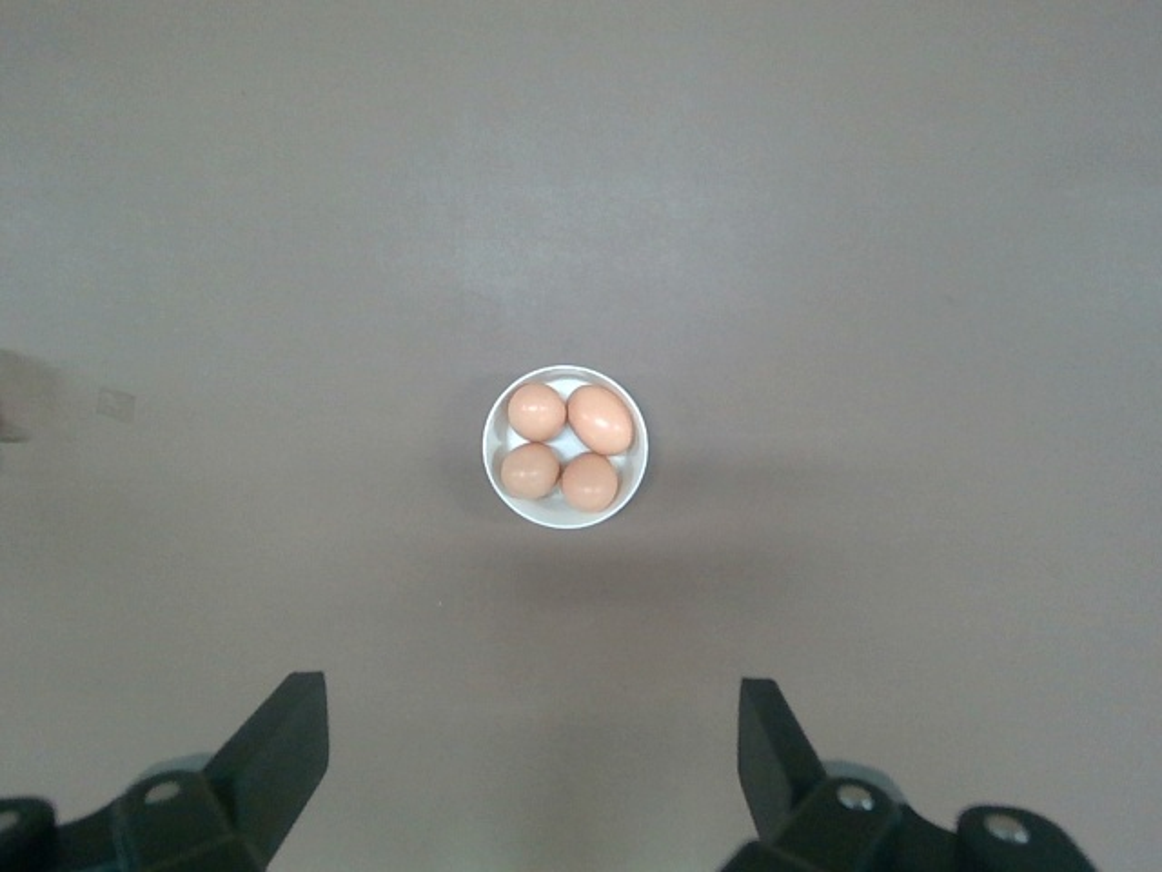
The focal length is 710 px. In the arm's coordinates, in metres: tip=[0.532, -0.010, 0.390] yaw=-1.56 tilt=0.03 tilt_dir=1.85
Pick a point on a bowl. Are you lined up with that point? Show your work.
Bowl: at (565, 447)
Where the gripper would land: (581, 460)
Offset right in the picture ≈ -0.013 m
Offset up in the picture ≈ 0.006 m
Picture right, in the arm's axes = (cos(yaw), sin(yaw)) = (cos(-1.56), sin(-1.56)) = (0.011, -1.000)
Picture up, in the arm's axes = (-sin(yaw), cos(yaw)) = (1.000, 0.011)
Move = offset right × picture right + offset up × picture up = -0.013 × (0.011, -1.000) + 0.006 × (1.000, 0.011) = (0.006, 0.013) m
New position = tip + move = (0.532, -0.010) + (0.006, 0.013) = (0.538, 0.003) m
Distance to move = √(0.006² + 0.013²) = 0.014 m
Lined up (within 0.02 m)? 0.014 < 0.02, so yes
